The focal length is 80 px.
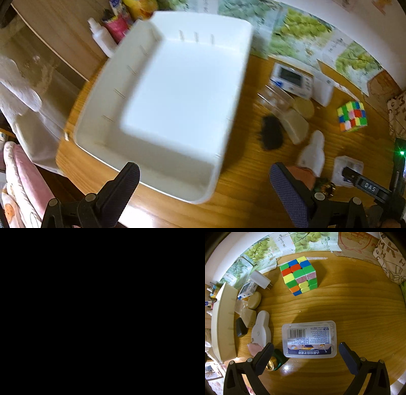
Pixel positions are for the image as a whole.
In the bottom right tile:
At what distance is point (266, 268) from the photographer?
20.6 cm

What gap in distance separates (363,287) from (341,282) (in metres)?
0.061

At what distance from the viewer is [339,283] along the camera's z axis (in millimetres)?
154

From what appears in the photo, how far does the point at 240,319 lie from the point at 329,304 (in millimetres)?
254

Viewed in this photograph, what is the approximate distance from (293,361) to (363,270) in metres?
0.306

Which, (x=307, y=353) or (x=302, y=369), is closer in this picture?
(x=307, y=353)

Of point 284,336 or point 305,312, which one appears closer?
point 284,336

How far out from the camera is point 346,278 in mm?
151

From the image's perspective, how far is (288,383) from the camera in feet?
0.488

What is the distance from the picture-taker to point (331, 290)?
15.6cm

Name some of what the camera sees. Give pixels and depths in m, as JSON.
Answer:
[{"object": "barcode label", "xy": [309, 338], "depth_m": 0.118}, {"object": "beige block", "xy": [249, 317], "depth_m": 0.163}, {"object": "white bottle-shaped case", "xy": [261, 327], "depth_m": 0.155}, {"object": "pink pouch", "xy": [254, 347], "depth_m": 0.159}, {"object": "round beige compact", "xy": [254, 300], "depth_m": 0.176}, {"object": "colour cube", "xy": [299, 275], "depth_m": 0.112}]

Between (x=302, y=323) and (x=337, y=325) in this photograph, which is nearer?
(x=302, y=323)

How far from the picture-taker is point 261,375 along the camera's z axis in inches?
6.56

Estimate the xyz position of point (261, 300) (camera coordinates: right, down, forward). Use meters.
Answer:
(-0.130, -0.059, 0.191)

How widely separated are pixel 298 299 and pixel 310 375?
17.5 centimetres

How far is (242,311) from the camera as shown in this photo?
171 mm

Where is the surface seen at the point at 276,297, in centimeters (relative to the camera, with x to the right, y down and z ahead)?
(-7.7, -5.7, 18.0)

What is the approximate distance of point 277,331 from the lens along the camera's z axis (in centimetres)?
16.9
